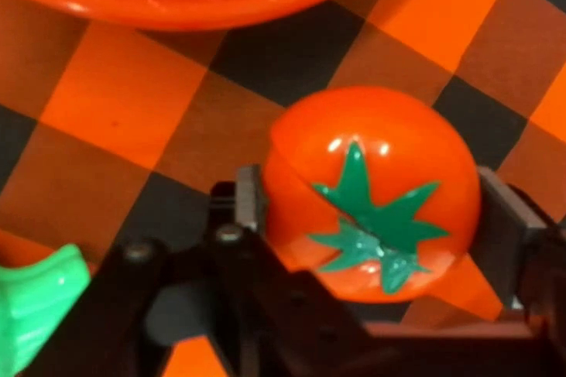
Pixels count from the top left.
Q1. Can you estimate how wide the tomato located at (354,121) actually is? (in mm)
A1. 56 mm

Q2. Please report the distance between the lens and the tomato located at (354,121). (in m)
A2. 0.146 m

